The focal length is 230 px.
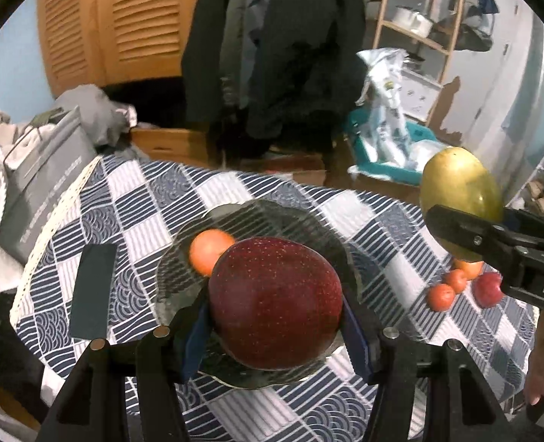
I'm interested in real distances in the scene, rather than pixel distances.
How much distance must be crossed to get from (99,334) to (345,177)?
2.130ft

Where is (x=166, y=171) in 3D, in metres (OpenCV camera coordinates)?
(-0.190, -0.090, 0.385)

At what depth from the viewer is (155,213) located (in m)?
0.35

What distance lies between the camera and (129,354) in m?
0.06

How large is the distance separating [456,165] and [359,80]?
51.4 centimetres

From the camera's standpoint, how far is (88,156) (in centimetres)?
38.8

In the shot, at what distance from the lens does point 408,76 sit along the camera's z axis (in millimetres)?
559

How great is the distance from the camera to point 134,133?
2.404ft

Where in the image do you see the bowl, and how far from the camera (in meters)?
(314, 231), 0.311 meters

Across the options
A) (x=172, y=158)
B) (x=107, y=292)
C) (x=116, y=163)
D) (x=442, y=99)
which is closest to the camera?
(x=107, y=292)

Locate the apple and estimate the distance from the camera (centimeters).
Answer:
(275,303), 8.3 centimeters

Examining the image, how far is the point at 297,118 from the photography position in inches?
24.41

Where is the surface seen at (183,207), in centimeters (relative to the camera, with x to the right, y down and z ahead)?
(-14.2, -2.3, 35.5)

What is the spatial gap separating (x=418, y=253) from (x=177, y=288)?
15.42 inches

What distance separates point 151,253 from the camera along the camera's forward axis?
31.0cm

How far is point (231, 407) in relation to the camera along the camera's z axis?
7.64 inches

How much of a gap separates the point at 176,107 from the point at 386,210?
0.79 meters

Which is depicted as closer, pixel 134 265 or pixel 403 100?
pixel 134 265

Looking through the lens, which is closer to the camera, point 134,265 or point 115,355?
point 115,355

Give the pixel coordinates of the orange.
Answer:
(210, 249)
